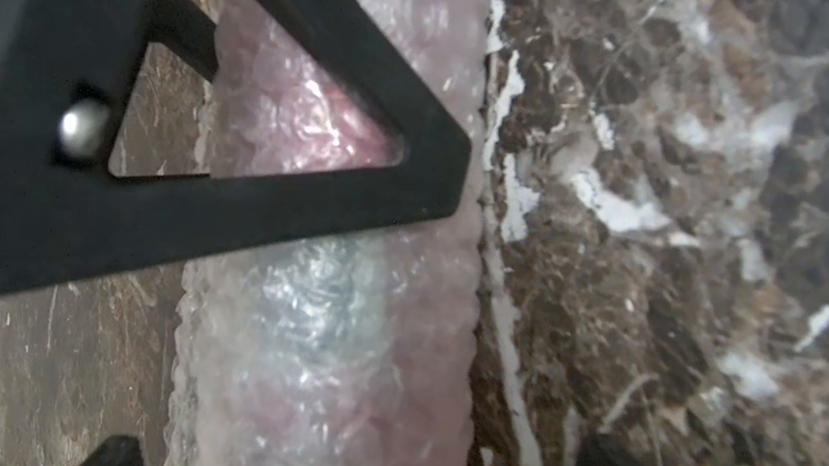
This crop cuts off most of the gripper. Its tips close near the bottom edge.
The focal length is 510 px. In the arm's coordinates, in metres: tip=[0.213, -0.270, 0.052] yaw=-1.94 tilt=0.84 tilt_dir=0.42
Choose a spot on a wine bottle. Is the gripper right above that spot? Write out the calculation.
Wine bottle: pixel (314, 110)
Spot straight below the gripper: (378, 450)
Error right in the picture ≈ -0.004 m
Error up in the picture ≈ 0.062 m
Picture right, in the arm's axes = (cos(yaw), sin(yaw)) = (cos(-1.94), sin(-1.94)) = (-0.361, -0.933)
Picture up, in the arm's axes = (-sin(yaw), cos(yaw)) = (0.933, -0.361)
Move = error right × picture right + error up × picture up = -0.004 × (-0.361, -0.933) + 0.062 × (0.933, -0.361) = (0.059, -0.019) m
Goal = tip + move = (0.213, -0.270) + (0.059, -0.019) = (0.272, -0.289) m
Length of the move = √(0.059² + (-0.019)²) = 0.062 m
Lined up (within 0.02 m)? 0.062 ≥ 0.02, so no
